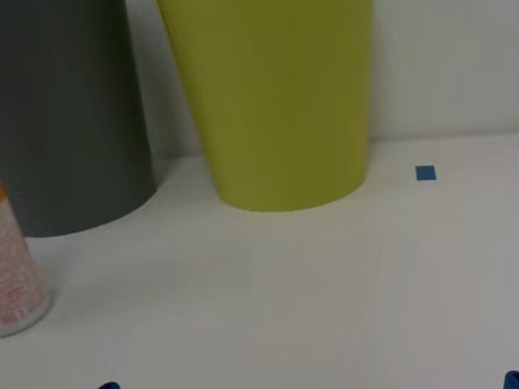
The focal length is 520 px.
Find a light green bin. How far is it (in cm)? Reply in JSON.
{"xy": [272, 53], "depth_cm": 39.9}
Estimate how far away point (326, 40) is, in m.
0.406
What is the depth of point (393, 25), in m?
0.551
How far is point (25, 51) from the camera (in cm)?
39.1
